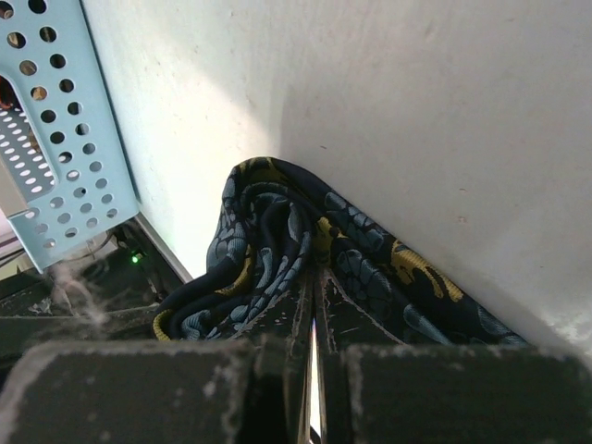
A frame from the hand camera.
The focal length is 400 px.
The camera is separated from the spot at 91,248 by three hundred sixty millimetres.
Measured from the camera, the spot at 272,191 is one hundred forty-one millimetres away.
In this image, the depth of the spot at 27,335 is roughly ninety-six millimetres.
